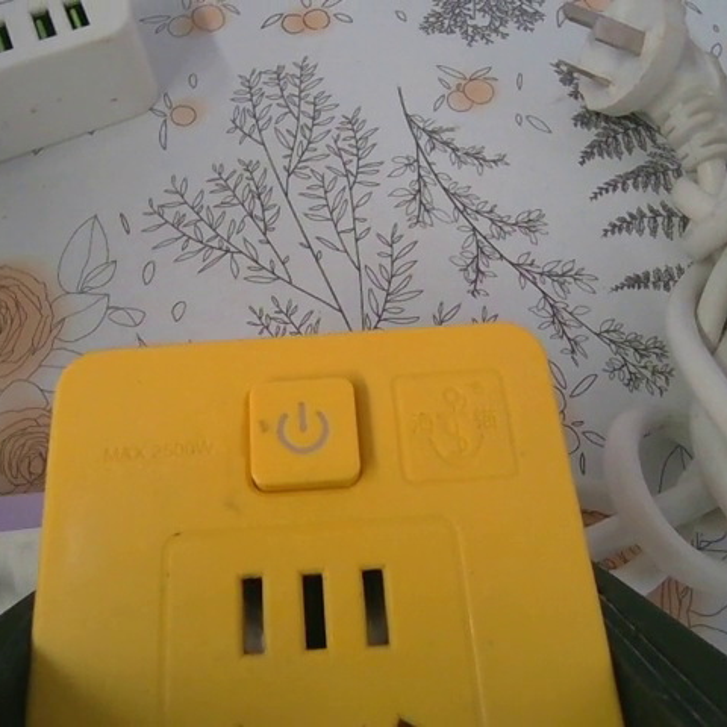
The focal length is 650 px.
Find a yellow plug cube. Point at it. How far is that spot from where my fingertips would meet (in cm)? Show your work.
Where the fingertips would meet: at (332, 600), depth ≈ 9.5 cm
Yellow plug cube: at (314, 556), depth ≈ 6.9 cm
Ahead = object depth - fingertip depth = 6.9 - 9.5 = -2.6 cm
Right of the fingertips ≈ -0.2 cm
Down from the fingertips ≈ -1.4 cm
Straight-line distance = √(ahead² + right² + down²) = √((-2.6)² + (-0.2)² + (-1.4)²) = 3.0 cm
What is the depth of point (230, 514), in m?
0.07
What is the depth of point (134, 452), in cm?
7.3
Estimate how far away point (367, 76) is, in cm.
21.0
